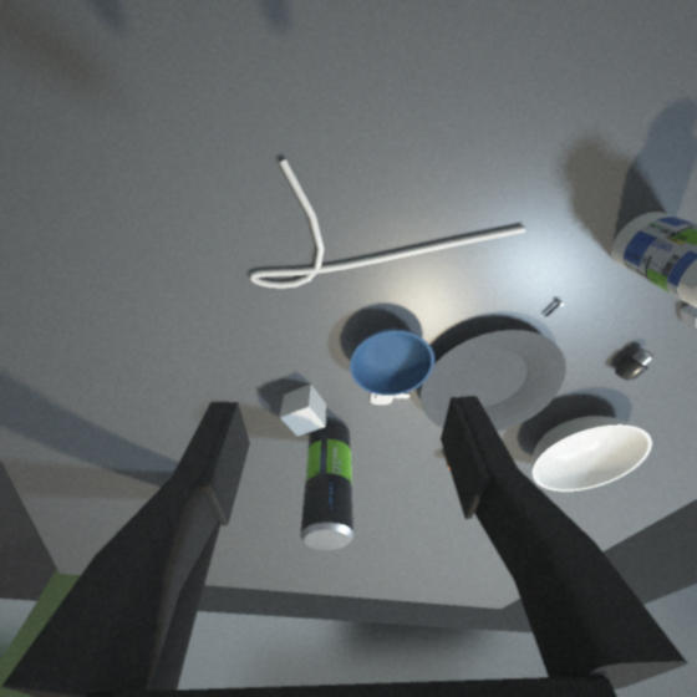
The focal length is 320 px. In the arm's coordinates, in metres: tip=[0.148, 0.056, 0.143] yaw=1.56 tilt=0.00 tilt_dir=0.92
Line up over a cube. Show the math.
Cube: at (304, 410)
Going straight down, the gripper lands at: (341, 243)
Offset right in the picture ~ -0.042 m
Offset up in the picture ~ -0.166 m
Picture right, in the arm's axes = (cos(yaw), sin(yaw)) = (cos(1.56), sin(1.56)) = (0.011, 1.000)
Picture up, in the arm's axes = (-sin(yaw), cos(yaw)) = (-1.000, 0.011)
Move = offset right * picture right + offset up * picture up = -0.042 * (0.011, 1.000) + (-0.166) * (-1.000, 0.011) = (0.166, -0.044) m
Goal = tip + move = (0.148, 0.056) + (0.166, -0.044) = (0.314, 0.012) m
Distance to move = sqrt(0.166**2 + (-0.044)**2) = 0.172 m
Already lined up (within 0.02 m)? 0.172 >= 0.02, so no
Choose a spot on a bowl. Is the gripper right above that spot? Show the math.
Bowl: at (391, 362)
Going straight down, the gripper lands at: (341, 243)
Offset right in the picture ~ 0.052 m
Offset up in the picture ~ -0.129 m
Picture right, in the arm's axes = (cos(yaw), sin(yaw)) = (cos(1.56), sin(1.56)) = (0.011, 1.000)
Picture up, in the arm's axes = (-sin(yaw), cos(yaw)) = (-1.000, 0.011)
Move = offset right * picture right + offset up * picture up = 0.052 * (0.011, 1.000) + (-0.129) * (-1.000, 0.011) = (0.130, 0.051) m
Goal = tip + move = (0.148, 0.056) + (0.130, 0.051) = (0.278, 0.107) m
Distance to move = sqrt(0.130**2 + 0.051**2) = 0.140 m
Lined up (within 0.02 m)? 0.140 >= 0.02, so no
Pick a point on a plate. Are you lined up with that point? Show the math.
Plate: at (497, 376)
Going straight down, the gripper lands at: (341, 243)
Offset right in the picture ~ 0.176 m
Offset up in the picture ~ -0.153 m
Picture right, in the arm's axes = (cos(yaw), sin(yaw)) = (cos(1.56), sin(1.56)) = (0.011, 1.000)
Picture up, in the arm's axes = (-sin(yaw), cos(yaw)) = (-1.000, 0.011)
Move = offset right * picture right + offset up * picture up = 0.176 * (0.011, 1.000) + (-0.153) * (-1.000, 0.011) = (0.155, 0.174) m
Goal = tip + move = (0.148, 0.056) + (0.155, 0.174) = (0.303, 0.230) m
Distance to move = sqrt(0.155**2 + 0.174**2) = 0.233 m
Lined up (within 0.02 m)? 0.233 >= 0.02, so no
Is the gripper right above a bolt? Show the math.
Bolt: at (554, 308)
Going straight down, the gripper lands at: (341, 243)
Offset right in the picture ~ 0.208 m
Offset up in the picture ~ -0.064 m
Picture right, in the arm's axes = (cos(yaw), sin(yaw)) = (cos(1.56), sin(1.56)) = (0.011, 1.000)
Picture up, in the arm's axes = (-sin(yaw), cos(yaw)) = (-1.000, 0.011)
Move = offset right * picture right + offset up * picture up = 0.208 * (0.011, 1.000) + (-0.064) * (-1.000, 0.011) = (0.066, 0.207) m
Goal = tip + move = (0.148, 0.056) + (0.066, 0.207) = (0.214, 0.263) m
Distance to move = sqrt(0.066**2 + 0.207**2) = 0.217 m
Lined up (within 0.02 m)? 0.217 >= 0.02, so no
